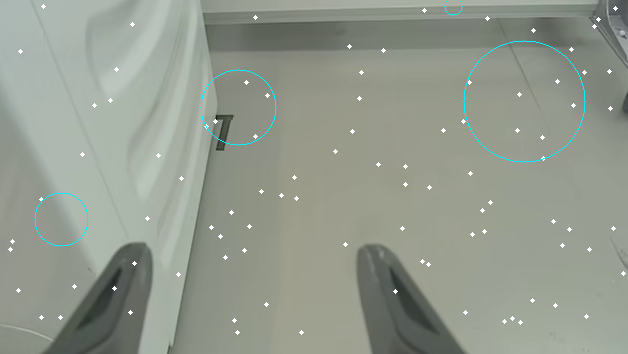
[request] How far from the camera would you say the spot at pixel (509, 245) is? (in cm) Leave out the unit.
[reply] 60.0
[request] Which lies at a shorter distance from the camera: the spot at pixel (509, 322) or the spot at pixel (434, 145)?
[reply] spot at pixel (509, 322)
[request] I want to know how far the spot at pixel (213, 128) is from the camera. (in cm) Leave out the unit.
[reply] 78.5
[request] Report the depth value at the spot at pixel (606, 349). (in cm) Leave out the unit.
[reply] 49.9
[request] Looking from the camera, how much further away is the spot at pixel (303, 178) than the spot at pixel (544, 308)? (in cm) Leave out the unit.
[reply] 16.2
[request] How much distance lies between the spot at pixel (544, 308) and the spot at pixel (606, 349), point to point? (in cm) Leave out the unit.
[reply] 6.2
